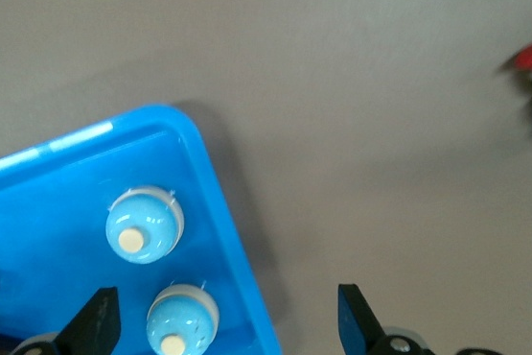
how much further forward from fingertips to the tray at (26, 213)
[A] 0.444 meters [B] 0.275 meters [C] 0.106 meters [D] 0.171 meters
D

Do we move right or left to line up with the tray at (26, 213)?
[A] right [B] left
B

